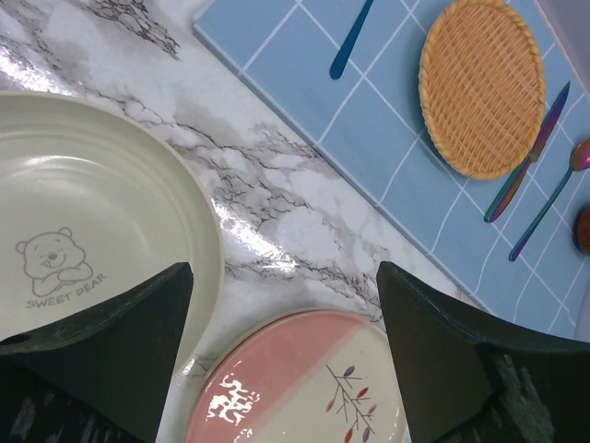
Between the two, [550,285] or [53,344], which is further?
[550,285]

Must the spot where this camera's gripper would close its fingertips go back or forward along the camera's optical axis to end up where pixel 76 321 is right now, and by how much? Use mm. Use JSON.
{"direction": "back", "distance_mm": 61}

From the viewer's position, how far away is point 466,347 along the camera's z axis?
7.0 cm

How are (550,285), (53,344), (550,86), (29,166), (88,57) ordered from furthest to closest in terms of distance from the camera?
(550,285), (550,86), (88,57), (29,166), (53,344)

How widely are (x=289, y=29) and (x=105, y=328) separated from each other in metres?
0.279

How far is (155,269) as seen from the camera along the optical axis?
24.8 centimetres

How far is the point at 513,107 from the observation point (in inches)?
15.39

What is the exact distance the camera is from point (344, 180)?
32.8cm

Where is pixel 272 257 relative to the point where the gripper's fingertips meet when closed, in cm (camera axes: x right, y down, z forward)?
(-1.5, 0.9, 15.6)

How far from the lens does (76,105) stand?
8.04 inches

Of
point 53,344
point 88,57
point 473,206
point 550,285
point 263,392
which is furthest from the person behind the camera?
point 550,285

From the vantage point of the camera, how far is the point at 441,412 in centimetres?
8.3

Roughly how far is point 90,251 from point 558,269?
21.01 inches

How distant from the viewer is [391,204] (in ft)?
1.130

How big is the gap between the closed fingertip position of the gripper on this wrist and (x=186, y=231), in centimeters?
12.6

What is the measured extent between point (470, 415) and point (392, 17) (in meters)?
0.352

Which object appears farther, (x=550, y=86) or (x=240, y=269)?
(x=550, y=86)

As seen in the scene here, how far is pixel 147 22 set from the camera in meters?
0.251

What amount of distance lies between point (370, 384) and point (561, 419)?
0.310 meters

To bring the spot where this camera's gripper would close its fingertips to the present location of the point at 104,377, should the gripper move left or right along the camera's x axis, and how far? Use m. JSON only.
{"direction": "left", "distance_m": 0.039}

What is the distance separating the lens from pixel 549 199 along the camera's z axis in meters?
0.449

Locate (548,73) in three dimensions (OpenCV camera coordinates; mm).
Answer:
(299, -179, 427)

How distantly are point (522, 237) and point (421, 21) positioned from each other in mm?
274

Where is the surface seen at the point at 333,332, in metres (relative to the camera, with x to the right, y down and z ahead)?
(0.031, 0.095, 0.314)

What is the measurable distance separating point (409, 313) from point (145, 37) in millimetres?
255

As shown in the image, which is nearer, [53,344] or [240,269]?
[53,344]

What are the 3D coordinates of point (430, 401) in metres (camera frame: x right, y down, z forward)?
(0.034, 0.045, 0.091)
